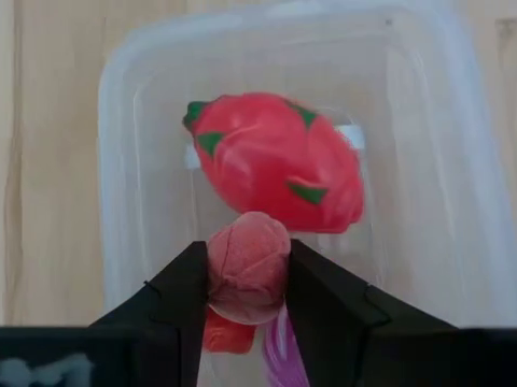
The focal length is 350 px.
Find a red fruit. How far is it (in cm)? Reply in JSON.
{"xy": [277, 156], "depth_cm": 11.5}
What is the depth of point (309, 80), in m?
0.165
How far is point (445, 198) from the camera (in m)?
0.151
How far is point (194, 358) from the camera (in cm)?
7.6
